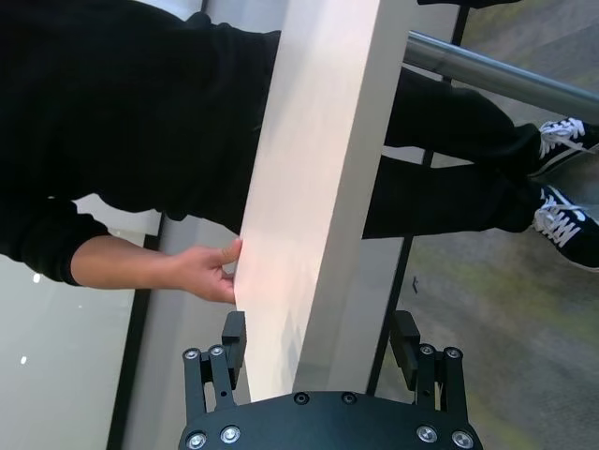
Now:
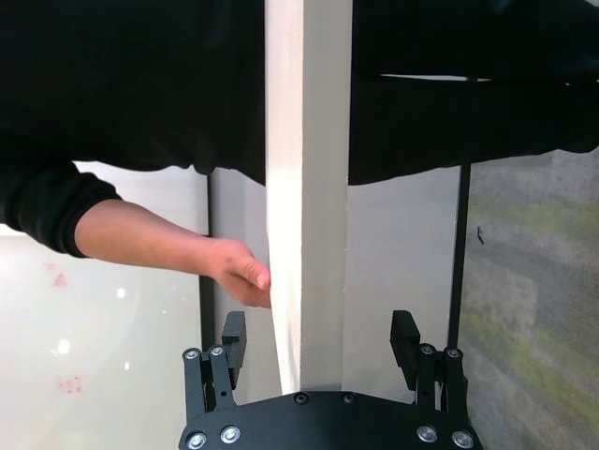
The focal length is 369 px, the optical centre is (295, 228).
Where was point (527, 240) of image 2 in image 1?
[455, 296]
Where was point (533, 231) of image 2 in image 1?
[462, 289]
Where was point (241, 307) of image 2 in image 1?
[176, 316]
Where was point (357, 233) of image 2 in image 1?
hidden
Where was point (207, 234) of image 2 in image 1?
[155, 236]
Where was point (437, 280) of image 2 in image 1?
[370, 320]
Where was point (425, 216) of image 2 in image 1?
[369, 257]
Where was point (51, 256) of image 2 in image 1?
out of view
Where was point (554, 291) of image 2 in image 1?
[471, 346]
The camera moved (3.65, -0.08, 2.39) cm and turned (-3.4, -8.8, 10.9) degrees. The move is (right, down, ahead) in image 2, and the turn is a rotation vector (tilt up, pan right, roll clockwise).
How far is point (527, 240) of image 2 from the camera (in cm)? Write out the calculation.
Same point in image 1: (455, 296)
Lens distortion: small
With the camera's turn undone = (455, 296) rotated by (3.4, 8.8, -10.9) degrees = (535, 239)
Shift in x = 535 - 527 = 8 px, too small to triangulate
Estimated depth: about 111.2 cm
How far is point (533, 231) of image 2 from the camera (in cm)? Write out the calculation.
Same point in image 1: (462, 289)
Lens distortion: small
With the camera's turn undone = (462, 289) rotated by (3.4, 8.8, -10.9) degrees = (542, 230)
Shift in x = 542 - 533 = 9 px, too small to triangulate
Estimated depth: about 108.5 cm
